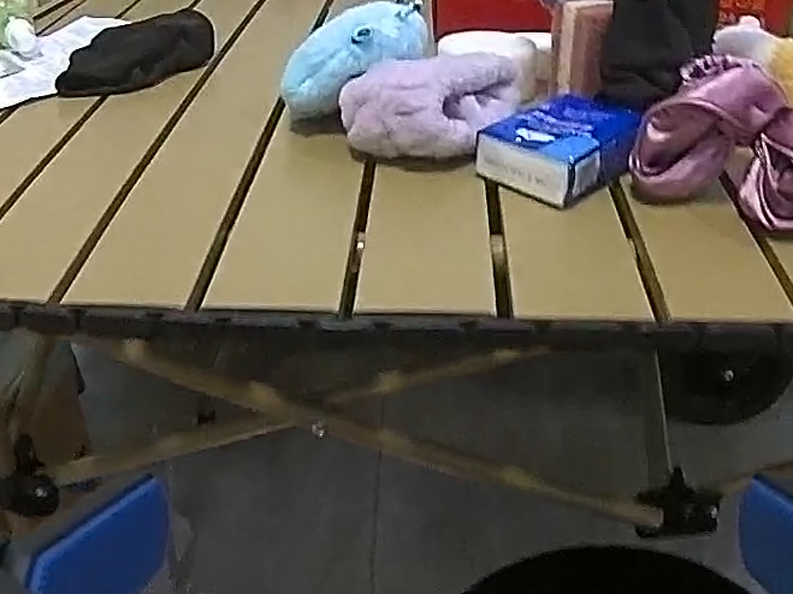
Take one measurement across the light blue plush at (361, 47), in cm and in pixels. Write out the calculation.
True size ≈ 8.9 cm
Edges: (283, 100), (420, 9)
Apparent size = √((420 − 283)² + (100 − 9)²) = 164 px
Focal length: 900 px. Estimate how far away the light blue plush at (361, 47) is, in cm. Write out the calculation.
Distance from the camera = focal length × true size ÷ apparent size = 900 × 8.9 ÷ 164 = 48.8 cm
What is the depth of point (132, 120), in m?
0.50
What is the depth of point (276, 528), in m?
0.88
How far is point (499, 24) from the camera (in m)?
0.63
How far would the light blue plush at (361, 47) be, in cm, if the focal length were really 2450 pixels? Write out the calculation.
Distance from the camera = focal length × true size ÷ apparent size = 2450 × 8.9 ÷ 164 = 133.0 cm
